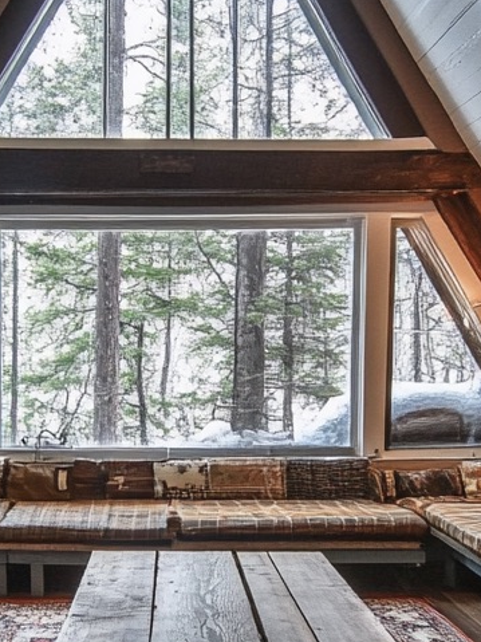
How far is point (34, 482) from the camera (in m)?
5.08
